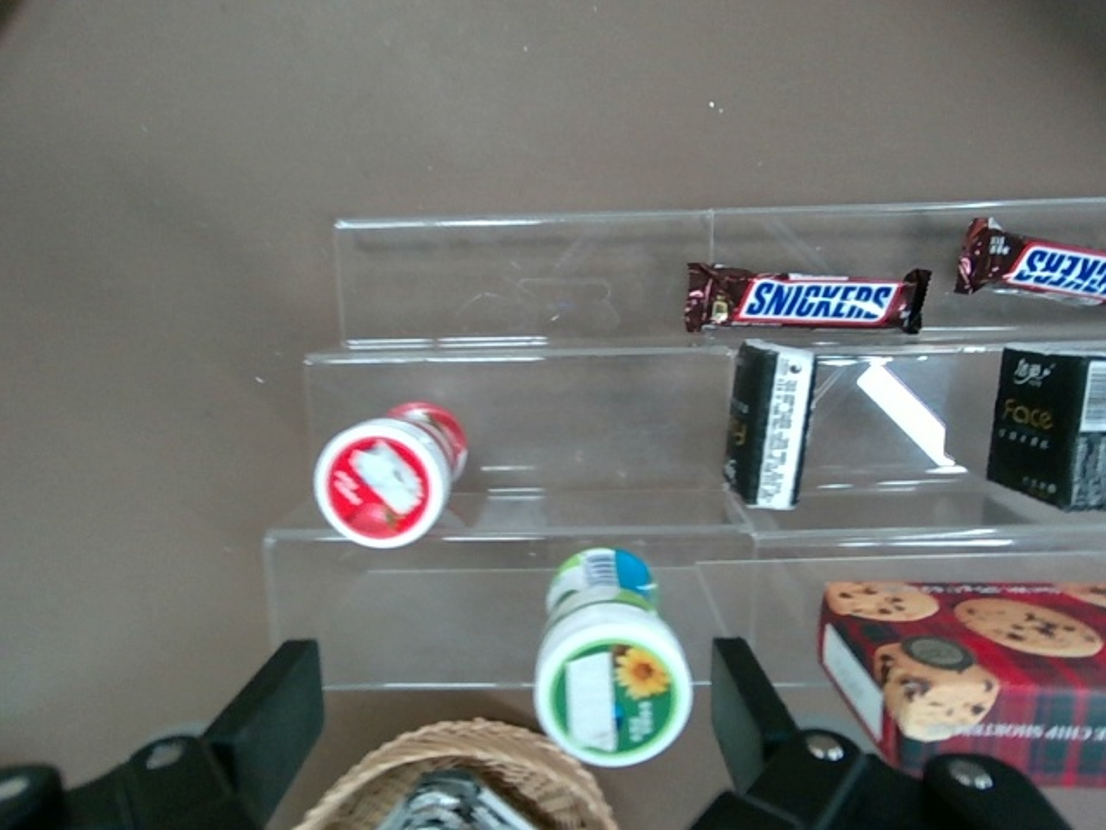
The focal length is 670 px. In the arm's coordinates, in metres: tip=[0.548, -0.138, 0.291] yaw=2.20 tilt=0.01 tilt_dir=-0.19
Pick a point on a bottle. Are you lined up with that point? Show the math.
Bottle: pixel (609, 661)
Where the gripper would land: (552, 434)
Offset right in the image ≈ 0.024 m
Offset up in the image ≈ -0.041 m
Image right, in the arm's axes = (cos(yaw), sin(yaw)) = (cos(2.20), sin(2.20)) = (-0.589, 0.808)
Image up, in the arm's axes = (-sin(yaw), cos(yaw)) = (-0.808, -0.589)
Move = offset right * image right + offset up * image up = 0.024 * (-0.589, 0.808) + (-0.041) * (-0.808, -0.589) = (0.019, 0.044) m
New position = tip + move = (0.548, -0.138) + (0.019, 0.044) = (0.567, -0.094) m
Length of the move = sqrt(0.019^2 + 0.044^2) = 0.048 m
Lined up (within 0.02 m)? 0.048 >= 0.02, so no
